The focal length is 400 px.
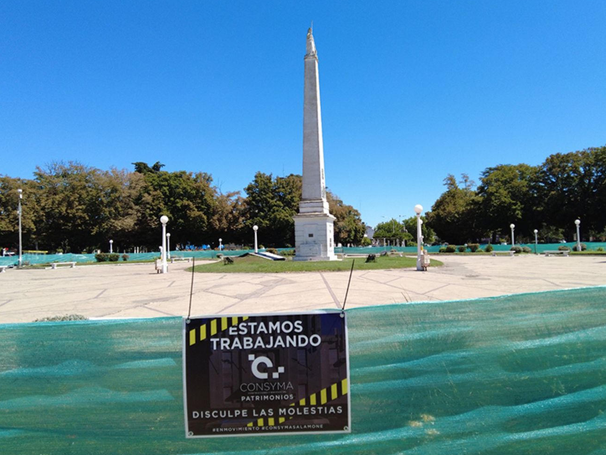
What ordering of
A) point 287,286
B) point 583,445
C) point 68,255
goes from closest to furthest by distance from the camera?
point 583,445
point 287,286
point 68,255

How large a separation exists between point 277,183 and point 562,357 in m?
60.2

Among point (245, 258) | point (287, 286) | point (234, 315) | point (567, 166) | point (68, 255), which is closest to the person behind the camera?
point (234, 315)

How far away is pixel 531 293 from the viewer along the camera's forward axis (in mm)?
3369

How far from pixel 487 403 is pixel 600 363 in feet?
3.26

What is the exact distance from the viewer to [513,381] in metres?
3.04

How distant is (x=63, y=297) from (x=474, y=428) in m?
11.7

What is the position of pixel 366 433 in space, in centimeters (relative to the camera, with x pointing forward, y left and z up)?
(280, -44, -143)

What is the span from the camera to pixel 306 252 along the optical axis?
92.8 feet

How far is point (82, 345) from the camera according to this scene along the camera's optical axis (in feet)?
9.78

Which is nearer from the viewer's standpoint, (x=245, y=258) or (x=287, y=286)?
(x=287, y=286)

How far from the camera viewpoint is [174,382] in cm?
290

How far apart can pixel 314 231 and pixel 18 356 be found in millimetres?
25460

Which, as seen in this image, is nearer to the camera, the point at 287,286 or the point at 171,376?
the point at 171,376

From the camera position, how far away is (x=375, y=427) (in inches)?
111

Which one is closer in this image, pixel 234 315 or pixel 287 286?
pixel 234 315

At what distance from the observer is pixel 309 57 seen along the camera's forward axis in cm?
2841

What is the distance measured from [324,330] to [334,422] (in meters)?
0.55

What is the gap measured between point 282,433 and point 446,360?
53.5 inches

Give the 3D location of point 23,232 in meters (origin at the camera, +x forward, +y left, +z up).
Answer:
(47.02, 33.12, -0.59)

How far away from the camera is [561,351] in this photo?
10.3 feet

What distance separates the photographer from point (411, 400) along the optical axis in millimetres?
2928

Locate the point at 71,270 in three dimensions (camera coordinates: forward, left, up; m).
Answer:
(26.05, 15.19, -2.83)
